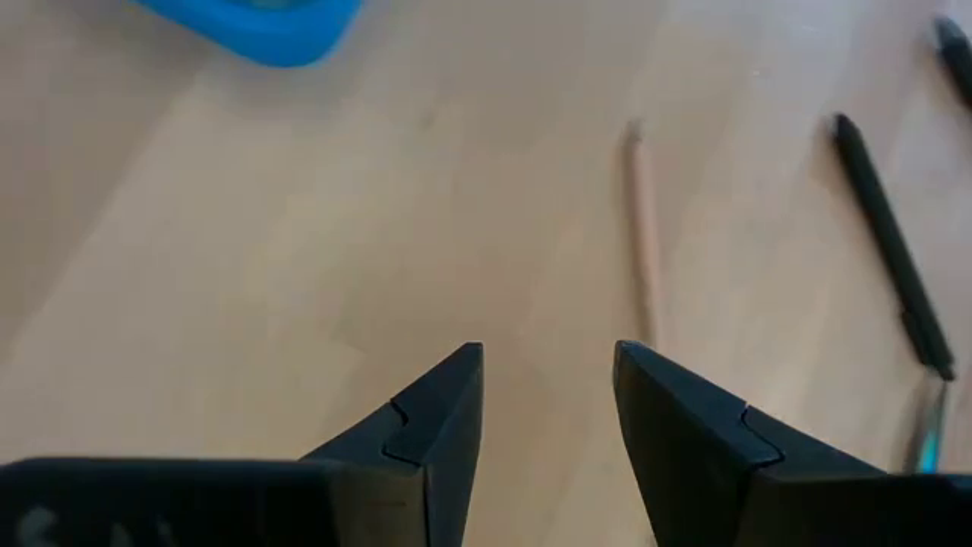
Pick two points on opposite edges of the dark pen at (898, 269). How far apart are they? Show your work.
True size ≈ 14.7 cm
Edges: (835, 115), (944, 379)
Size in pixels = √((944 − 835)² + (379 − 115)²) = 286 px
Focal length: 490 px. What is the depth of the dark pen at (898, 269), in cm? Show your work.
Depth = focal length × true size / size in pixels = 490 × 14.7 / 286 = 25.2 cm
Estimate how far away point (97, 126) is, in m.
0.149
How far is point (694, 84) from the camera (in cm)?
21.6
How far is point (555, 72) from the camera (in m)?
0.196
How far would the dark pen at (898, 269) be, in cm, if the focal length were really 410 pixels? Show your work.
Depth = focal length × true size / size in pixels = 410 × 14.7 / 286 = 21.1 cm
